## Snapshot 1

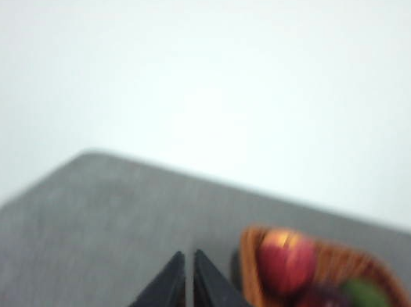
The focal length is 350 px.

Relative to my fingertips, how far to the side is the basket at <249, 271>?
Right: 6.4 centimetres.
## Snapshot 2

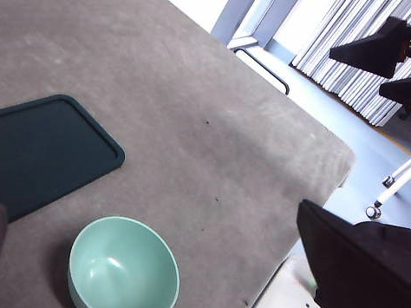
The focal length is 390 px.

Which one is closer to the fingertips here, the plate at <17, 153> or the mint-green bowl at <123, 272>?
The mint-green bowl.
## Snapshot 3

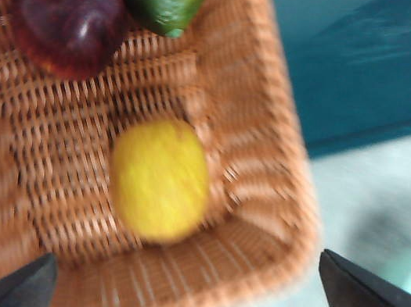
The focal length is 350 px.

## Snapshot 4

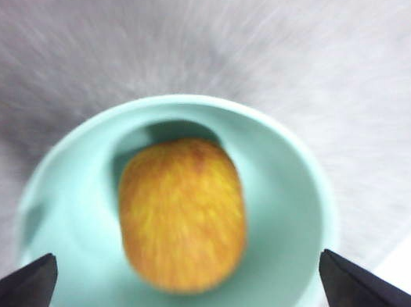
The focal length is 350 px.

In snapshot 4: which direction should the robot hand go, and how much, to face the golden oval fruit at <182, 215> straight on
Left: 0.4 centimetres; up: 0.5 centimetres.
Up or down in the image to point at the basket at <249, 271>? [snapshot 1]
Down.
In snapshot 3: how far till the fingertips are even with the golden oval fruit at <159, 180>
7.4 centimetres.
